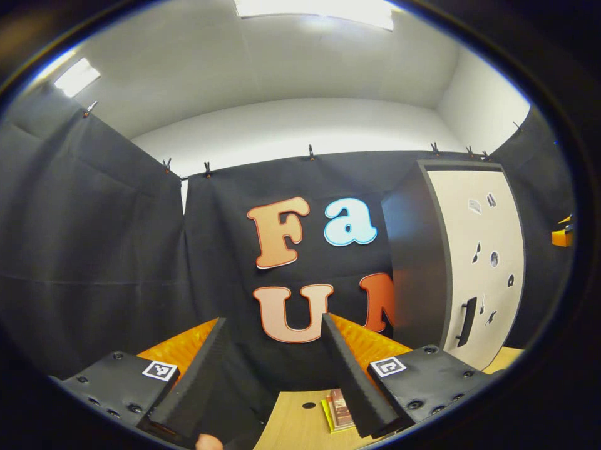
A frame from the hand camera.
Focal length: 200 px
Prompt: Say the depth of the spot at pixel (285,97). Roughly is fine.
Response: 170 cm or so.

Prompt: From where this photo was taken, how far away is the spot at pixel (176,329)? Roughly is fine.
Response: Estimated at 57 cm.

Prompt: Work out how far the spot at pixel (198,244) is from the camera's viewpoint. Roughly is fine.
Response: Its depth is about 86 cm.

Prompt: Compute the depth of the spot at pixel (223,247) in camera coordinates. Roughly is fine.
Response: Estimated at 89 cm.

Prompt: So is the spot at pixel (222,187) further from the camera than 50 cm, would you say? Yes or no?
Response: yes

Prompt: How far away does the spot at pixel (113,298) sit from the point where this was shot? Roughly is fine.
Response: About 35 cm.

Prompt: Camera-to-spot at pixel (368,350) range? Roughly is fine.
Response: Somewhere near 9 cm.

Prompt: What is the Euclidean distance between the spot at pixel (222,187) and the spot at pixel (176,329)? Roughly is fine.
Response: That's roughly 82 cm.

